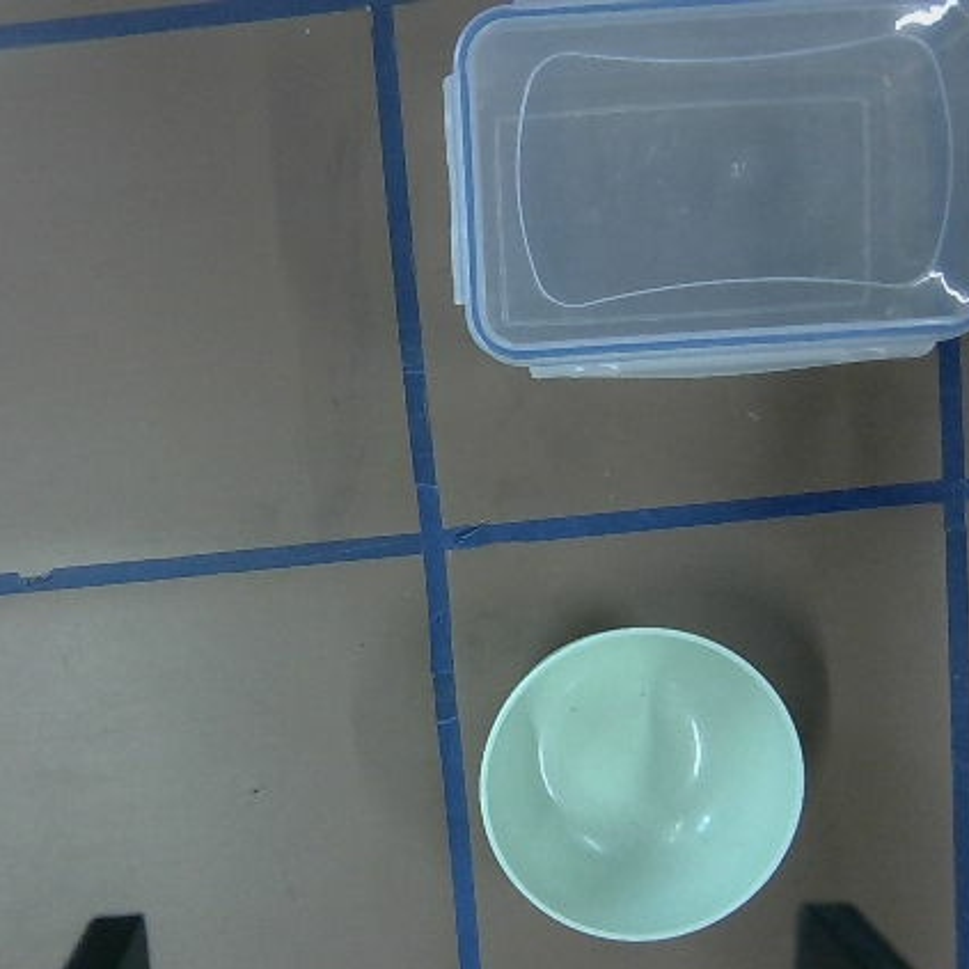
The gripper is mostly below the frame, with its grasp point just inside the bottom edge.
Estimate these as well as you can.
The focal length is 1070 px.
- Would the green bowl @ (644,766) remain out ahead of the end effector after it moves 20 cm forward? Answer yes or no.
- Yes.
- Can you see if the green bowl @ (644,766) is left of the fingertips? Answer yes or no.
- No.
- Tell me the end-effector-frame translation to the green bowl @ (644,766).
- Right: 10.7 cm, down: 8.0 cm, forward: 33.0 cm.
